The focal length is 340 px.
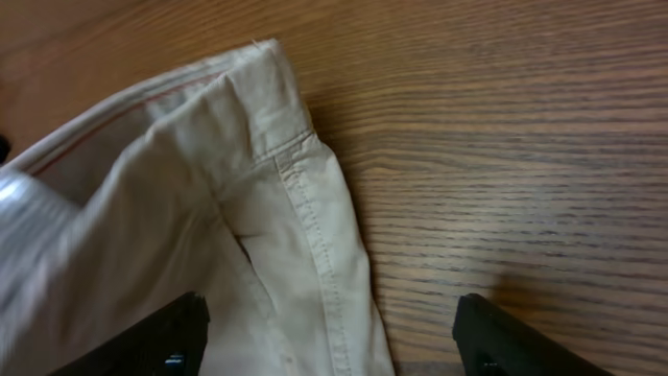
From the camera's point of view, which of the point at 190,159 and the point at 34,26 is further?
the point at 34,26

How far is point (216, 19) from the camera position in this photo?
0.26 metres

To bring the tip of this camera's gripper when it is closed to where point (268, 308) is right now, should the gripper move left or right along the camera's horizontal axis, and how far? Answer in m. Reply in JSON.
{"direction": "left", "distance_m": 0.033}

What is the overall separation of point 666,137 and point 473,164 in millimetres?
66

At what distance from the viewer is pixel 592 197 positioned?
129 mm

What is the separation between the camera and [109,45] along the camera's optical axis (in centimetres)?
33.3

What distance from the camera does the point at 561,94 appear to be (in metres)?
0.14

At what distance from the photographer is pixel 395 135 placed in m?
0.17

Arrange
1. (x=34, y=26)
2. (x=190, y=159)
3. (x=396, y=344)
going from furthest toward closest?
1. (x=34, y=26)
2. (x=190, y=159)
3. (x=396, y=344)

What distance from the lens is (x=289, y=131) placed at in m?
0.17

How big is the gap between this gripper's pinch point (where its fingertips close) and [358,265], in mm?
66

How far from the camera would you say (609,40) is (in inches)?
5.49

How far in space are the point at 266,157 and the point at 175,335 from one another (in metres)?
0.11

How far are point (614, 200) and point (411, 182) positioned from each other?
0.08 meters

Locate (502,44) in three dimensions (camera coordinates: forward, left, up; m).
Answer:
(0.159, -0.081, 0.067)

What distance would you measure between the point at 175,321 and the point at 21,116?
0.46 metres

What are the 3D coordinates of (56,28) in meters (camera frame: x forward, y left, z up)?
(0.398, 0.326, 0.187)

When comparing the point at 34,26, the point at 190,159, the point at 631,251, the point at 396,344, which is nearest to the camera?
the point at 631,251

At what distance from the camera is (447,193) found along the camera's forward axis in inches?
6.05

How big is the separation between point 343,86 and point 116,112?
0.12 meters

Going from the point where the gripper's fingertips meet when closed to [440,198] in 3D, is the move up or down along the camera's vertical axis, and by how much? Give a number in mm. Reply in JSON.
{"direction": "up", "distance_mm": 29}

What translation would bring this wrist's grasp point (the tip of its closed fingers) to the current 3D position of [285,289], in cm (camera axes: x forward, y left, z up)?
(8.2, 2.4, -1.9)

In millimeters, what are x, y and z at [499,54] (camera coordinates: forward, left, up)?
(158, -79, 62)

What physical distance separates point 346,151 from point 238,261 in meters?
0.09

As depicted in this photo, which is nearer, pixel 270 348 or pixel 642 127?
pixel 642 127

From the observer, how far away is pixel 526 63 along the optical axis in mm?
152

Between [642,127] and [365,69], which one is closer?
[642,127]
